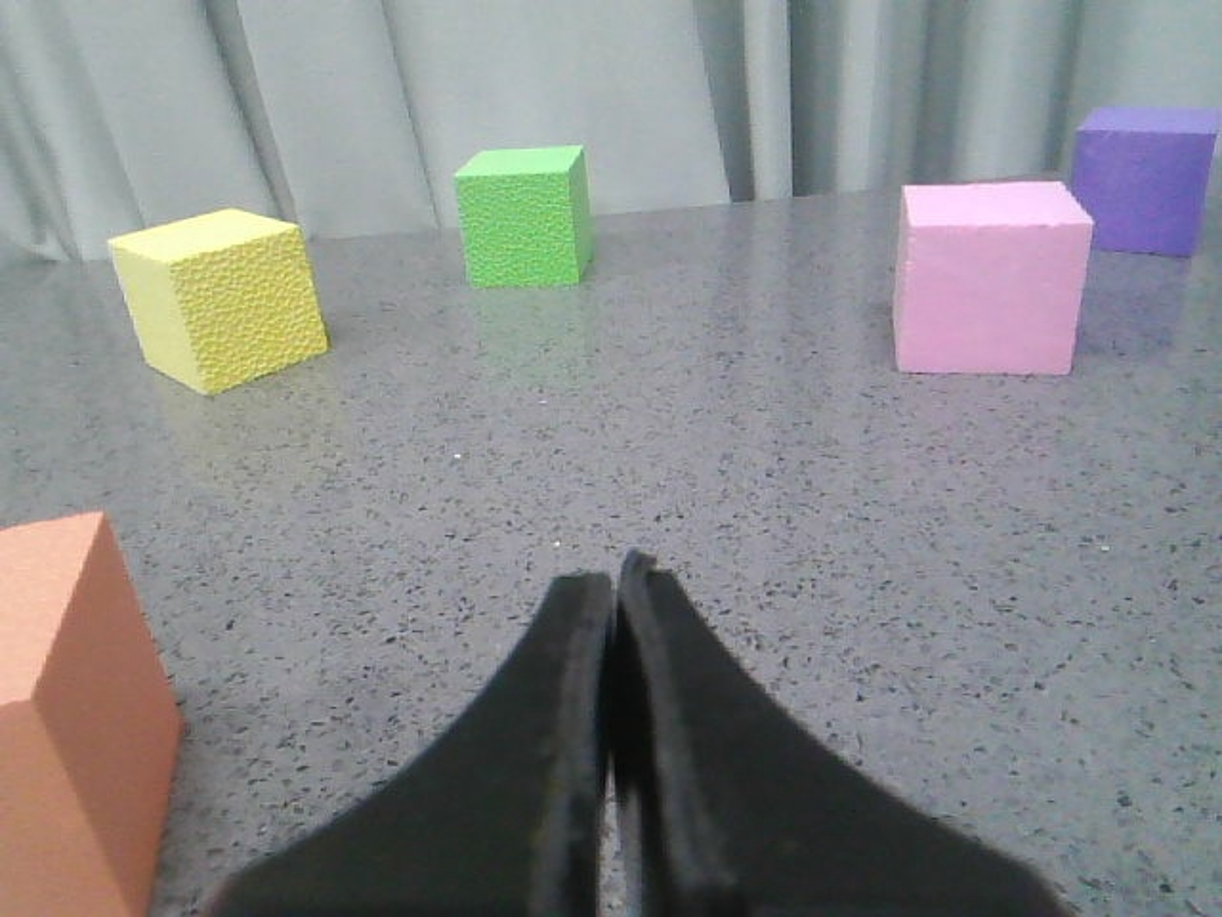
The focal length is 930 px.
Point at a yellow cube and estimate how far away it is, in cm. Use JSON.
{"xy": [218, 298], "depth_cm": 39.5}
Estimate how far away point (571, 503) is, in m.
0.304
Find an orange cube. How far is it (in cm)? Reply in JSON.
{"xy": [69, 707], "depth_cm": 16.6}
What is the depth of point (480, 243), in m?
0.495
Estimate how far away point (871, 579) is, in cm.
25.8
